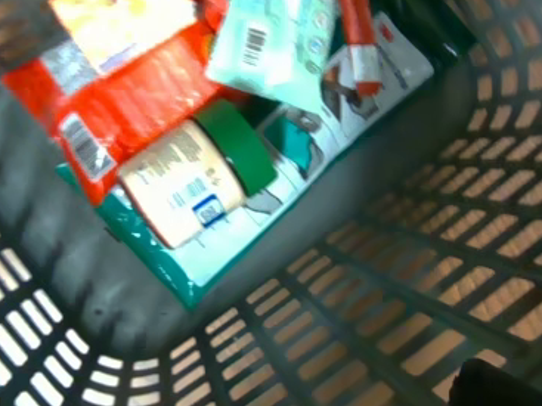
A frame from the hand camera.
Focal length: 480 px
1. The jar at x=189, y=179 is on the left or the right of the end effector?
left
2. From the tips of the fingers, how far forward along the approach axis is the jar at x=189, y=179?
approximately 0.193 m
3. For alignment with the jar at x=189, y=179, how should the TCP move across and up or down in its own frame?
left: 0.018 m; down: 0.034 m
